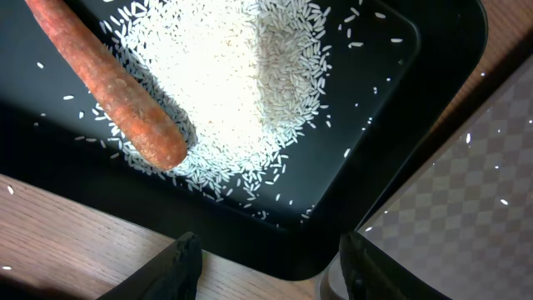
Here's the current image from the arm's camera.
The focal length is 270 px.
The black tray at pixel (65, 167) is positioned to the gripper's left.
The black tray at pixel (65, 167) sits 166 mm from the camera.
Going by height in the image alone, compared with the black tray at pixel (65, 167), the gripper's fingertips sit lower.
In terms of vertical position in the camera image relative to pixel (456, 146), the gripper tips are further down.
